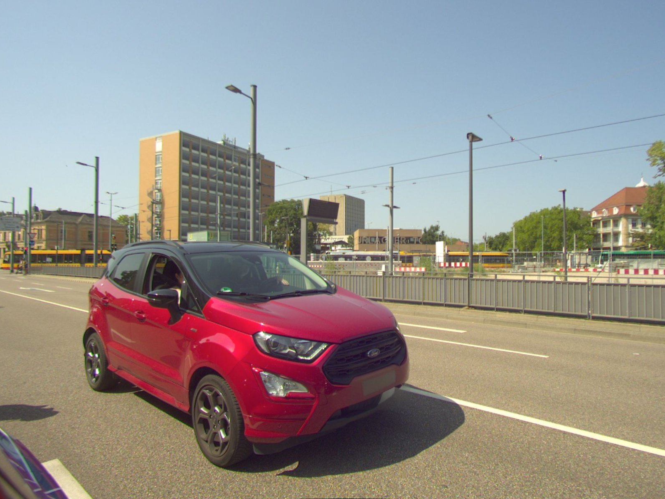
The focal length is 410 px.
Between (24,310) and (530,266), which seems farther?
(530,266)

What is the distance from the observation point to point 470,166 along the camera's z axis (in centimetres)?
1105

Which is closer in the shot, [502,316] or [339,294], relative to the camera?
[339,294]

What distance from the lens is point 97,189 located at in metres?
32.0

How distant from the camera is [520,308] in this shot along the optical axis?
394 inches

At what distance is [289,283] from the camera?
14.0 feet

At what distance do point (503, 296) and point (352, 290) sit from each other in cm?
759

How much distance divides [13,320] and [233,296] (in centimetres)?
898

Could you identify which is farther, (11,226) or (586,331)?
(11,226)

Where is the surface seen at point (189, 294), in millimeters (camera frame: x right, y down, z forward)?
(-1436, 440, 4234)

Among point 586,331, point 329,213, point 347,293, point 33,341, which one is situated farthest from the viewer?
point 329,213

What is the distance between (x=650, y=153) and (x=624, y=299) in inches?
2133

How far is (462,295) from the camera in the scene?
11.0 meters

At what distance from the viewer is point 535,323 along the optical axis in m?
9.27

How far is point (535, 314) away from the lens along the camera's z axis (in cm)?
975

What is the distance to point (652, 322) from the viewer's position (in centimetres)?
838

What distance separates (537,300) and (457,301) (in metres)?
2.09

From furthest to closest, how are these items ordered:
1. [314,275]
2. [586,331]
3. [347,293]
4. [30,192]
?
1. [30,192]
2. [586,331]
3. [314,275]
4. [347,293]

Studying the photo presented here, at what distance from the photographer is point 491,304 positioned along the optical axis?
1048 centimetres

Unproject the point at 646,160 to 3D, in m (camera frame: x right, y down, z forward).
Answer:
(40.10, -11.01, 51.35)

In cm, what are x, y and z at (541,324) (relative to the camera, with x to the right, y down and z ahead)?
(470, 162, 912)

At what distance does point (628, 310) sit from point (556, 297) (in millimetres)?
1413

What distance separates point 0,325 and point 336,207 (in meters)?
10.9
